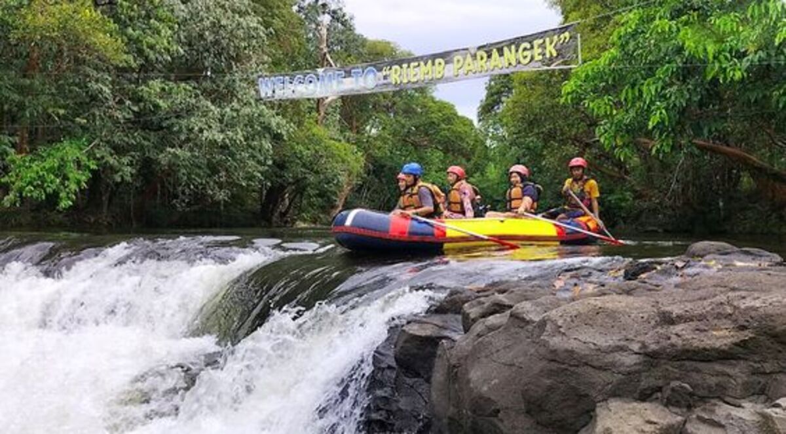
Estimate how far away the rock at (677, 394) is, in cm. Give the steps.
Opposite edges: (661, 394), (693, 394)
True size ~ 14.2 cm
Size in pixels = 693 - 661 = 32 px
Focal length ~ 740 px
Depth = focal length * true size / size in pixels = 740 * 14.2 / 32 = 328.4 cm
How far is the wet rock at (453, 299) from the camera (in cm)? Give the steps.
Opposite edges: (429, 309), (478, 294)
True size ~ 37.6 cm
Size in pixels = sqrt((478 - 429)**2 + (309 - 294)**2) = 51 px
Depth = focal length * true size / size in pixels = 740 * 37.6 / 51 = 545.6 cm
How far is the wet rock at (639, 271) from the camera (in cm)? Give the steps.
Opposite edges: (623, 277), (654, 262)
True size ~ 27.4 cm
Size in pixels = sqrt((654 - 623)**2 + (277 - 262)**2) = 34 px
Depth = focal length * true size / size in pixels = 740 * 27.4 / 34 = 596.4 cm
